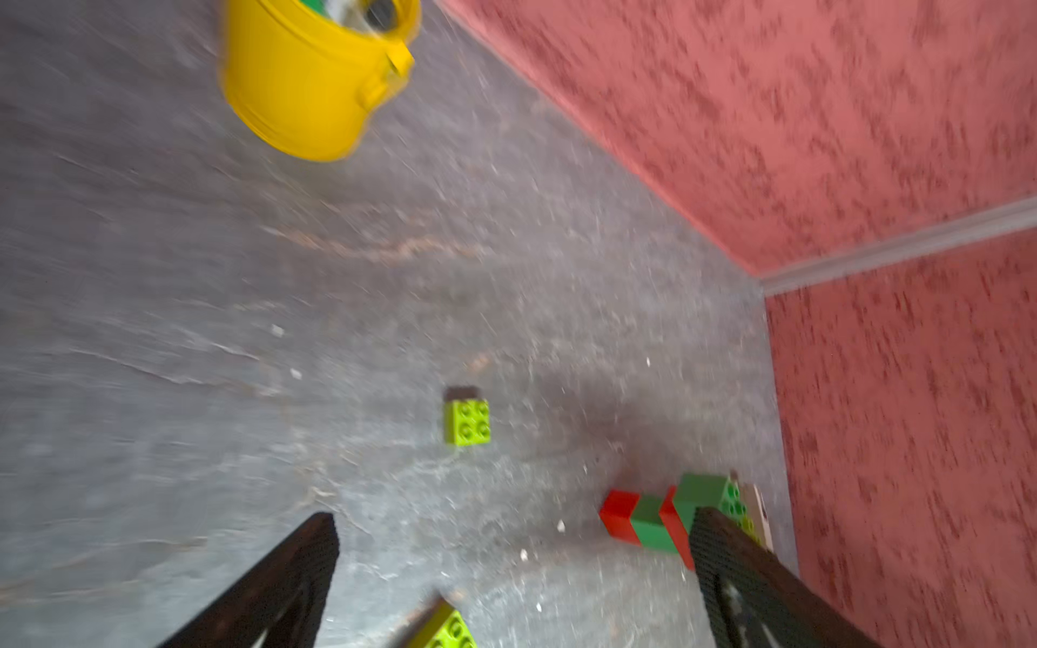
> Set the gripper width for the lime square brick at <466, 414>: how wide is it in centimeters?
3.6 cm
> Depth to the lime square brick at <466, 414>, please. In centimeters, please.
28.8 cm
